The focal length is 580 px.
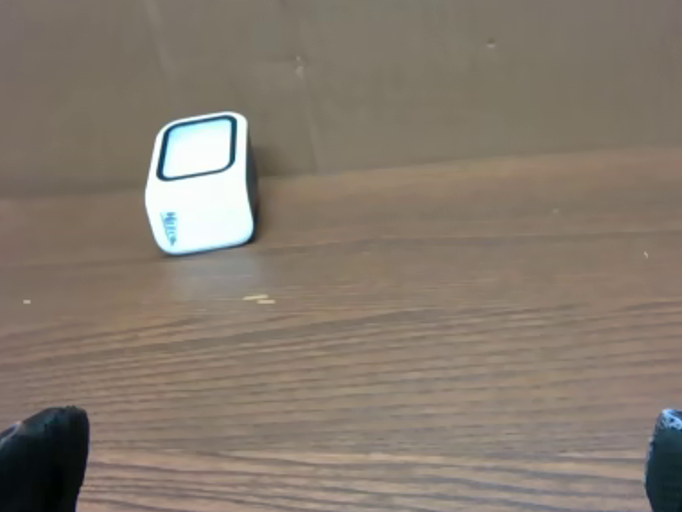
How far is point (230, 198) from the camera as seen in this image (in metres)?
0.503

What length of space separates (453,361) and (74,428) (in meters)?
0.285

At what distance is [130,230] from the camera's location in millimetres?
597

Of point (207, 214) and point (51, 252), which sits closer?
point (207, 214)

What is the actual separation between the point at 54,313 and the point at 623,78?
0.552 metres

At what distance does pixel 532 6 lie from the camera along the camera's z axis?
0.522m

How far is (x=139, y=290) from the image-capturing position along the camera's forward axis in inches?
19.34

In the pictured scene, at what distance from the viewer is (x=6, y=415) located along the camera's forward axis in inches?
15.09

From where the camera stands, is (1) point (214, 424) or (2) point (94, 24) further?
(2) point (94, 24)

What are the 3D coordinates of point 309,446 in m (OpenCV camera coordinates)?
(-0.016, 0.102, 0.320)

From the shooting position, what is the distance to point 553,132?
57.9cm

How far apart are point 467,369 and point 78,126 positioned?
544 mm

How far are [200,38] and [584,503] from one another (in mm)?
537

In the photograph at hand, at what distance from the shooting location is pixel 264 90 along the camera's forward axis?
61.2cm

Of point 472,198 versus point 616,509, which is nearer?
point 616,509

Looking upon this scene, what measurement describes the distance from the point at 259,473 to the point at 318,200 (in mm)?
326

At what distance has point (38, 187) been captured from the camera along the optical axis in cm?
72.9

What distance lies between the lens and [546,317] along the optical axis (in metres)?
0.377

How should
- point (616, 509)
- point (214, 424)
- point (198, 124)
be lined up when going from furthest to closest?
1. point (198, 124)
2. point (214, 424)
3. point (616, 509)

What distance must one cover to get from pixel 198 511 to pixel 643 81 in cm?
52.3

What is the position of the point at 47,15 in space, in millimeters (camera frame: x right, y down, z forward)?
(-309, -254, 611)

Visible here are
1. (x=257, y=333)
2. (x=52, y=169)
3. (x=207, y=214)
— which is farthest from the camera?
(x=52, y=169)

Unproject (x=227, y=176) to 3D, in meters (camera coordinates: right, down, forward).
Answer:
(-0.098, -0.069, 0.508)
